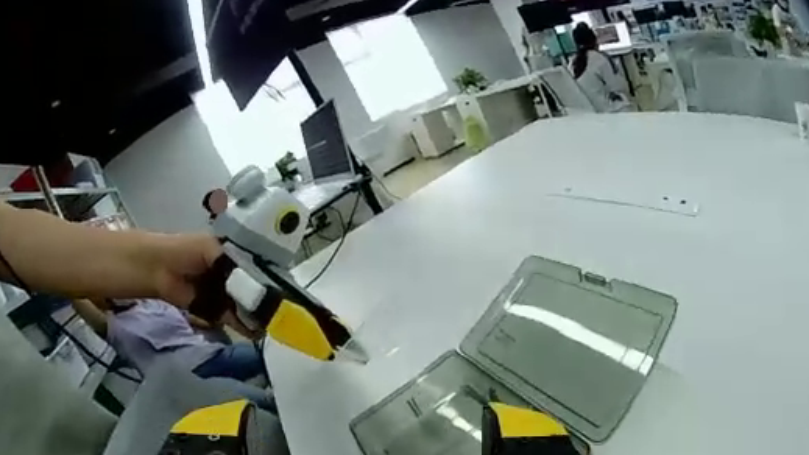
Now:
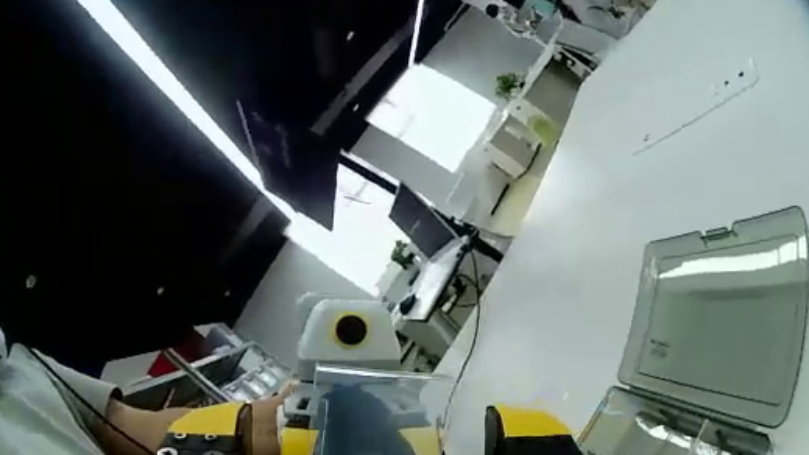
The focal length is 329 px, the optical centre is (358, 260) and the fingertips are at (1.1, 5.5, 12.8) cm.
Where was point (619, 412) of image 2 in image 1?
[454, 372]
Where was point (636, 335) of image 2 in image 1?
[488, 320]
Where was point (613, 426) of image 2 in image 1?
[443, 384]
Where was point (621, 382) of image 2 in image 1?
[461, 350]
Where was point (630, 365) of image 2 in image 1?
[474, 340]
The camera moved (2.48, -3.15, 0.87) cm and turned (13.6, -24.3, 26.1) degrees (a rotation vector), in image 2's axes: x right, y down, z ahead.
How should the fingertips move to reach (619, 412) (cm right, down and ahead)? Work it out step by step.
Match in image 1: (454, 372)
Lens distortion: too large to triangulate
Estimated depth ≈ 18.2 cm
Right of the camera ≈ 21.2 cm
Down from the camera ≈ 12.4 cm
Offset = (right, down, depth) - fingertips = (21.2, 12.4, 18.2) - (1.1, 5.5, 12.8) = (20.1, 6.9, 5.4) cm
Would the fingertips close on that exact spot? no
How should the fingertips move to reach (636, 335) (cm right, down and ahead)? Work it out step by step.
Match in image 1: (488, 320)
Lens distortion: too large to triangulate
Estimated depth ≈ 18.9 cm
Right of the camera ≈ 22.5 cm
Down from the camera ≈ 6.1 cm
Offset = (right, down, depth) - fingertips = (22.5, 6.1, 18.9) - (1.1, 5.5, 12.8) = (21.4, 0.6, 6.1) cm
Would the fingertips close on that exact spot? no
